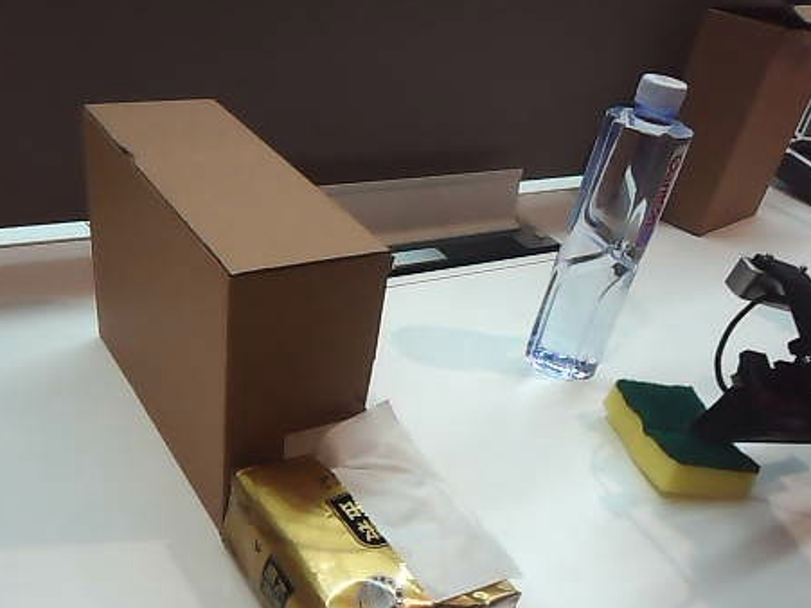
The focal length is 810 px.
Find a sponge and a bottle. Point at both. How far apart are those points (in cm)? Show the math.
Sponge: at (651, 416), depth ≈ 59.7 cm
Bottle: at (641, 150), depth ≈ 56.9 cm
Gap across the image ≈ 18.5 cm
Depth gap = 59.7 - 56.9 = 2.8 cm
Distance = √(gap across the image² + depth gap²) = √(18.5² + 2.8²) = 18.7 cm
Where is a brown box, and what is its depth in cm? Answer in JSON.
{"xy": [756, 65], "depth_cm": 88.3}
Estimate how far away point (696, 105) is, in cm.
94.6
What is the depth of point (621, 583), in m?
0.50
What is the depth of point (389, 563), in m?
0.39
